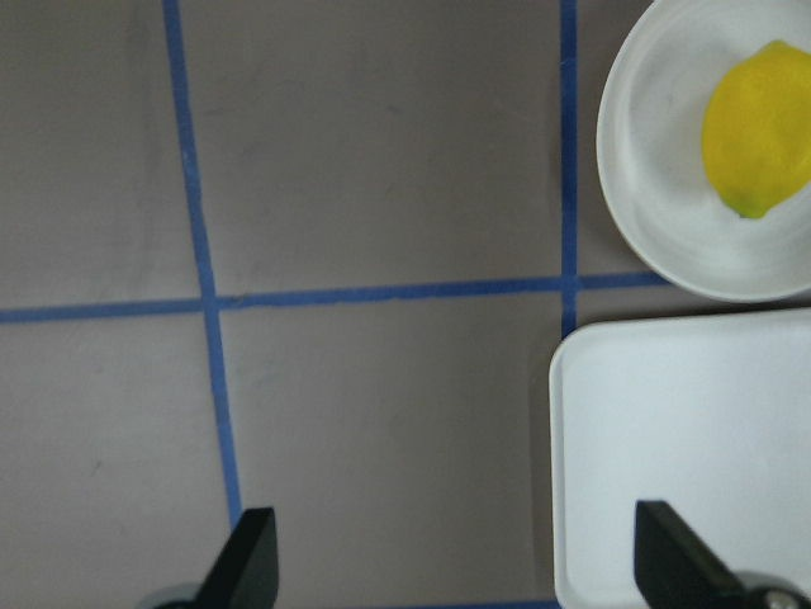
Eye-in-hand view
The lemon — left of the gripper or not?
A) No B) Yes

A

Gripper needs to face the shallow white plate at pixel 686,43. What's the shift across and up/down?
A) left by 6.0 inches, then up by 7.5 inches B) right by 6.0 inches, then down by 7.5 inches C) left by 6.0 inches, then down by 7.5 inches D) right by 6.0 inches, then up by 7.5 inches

D

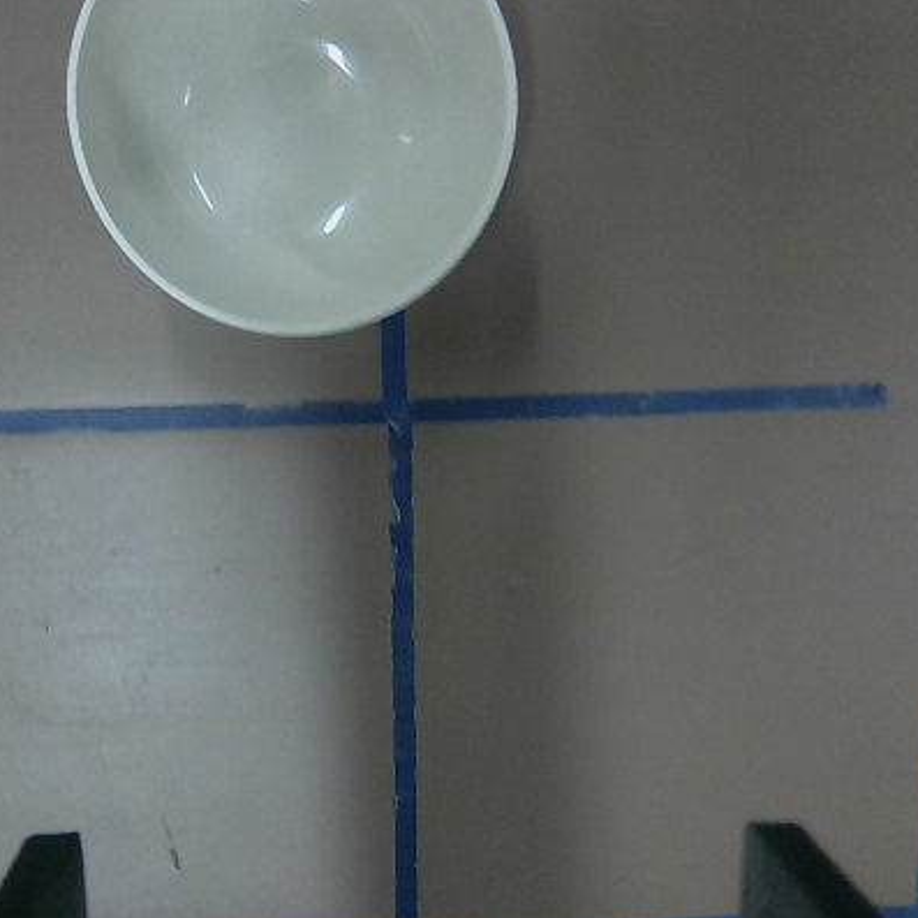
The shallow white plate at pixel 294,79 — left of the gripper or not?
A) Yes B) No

A

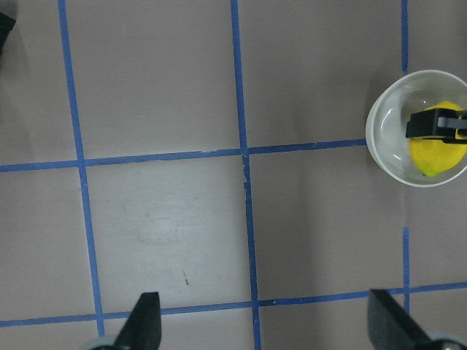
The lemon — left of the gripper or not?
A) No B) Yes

A

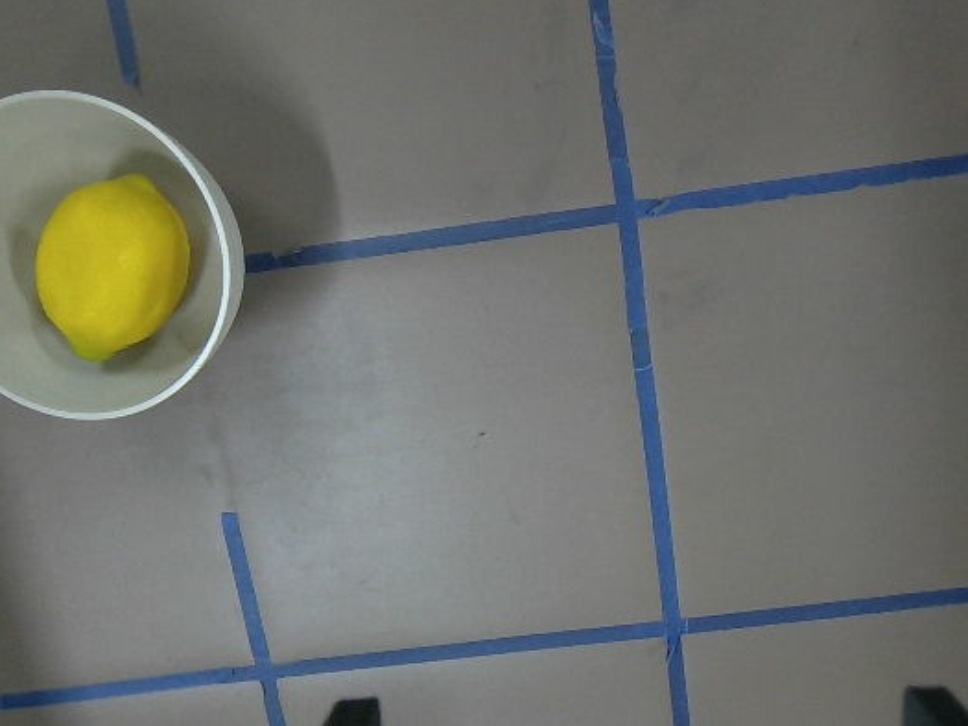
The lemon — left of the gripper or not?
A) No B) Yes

B

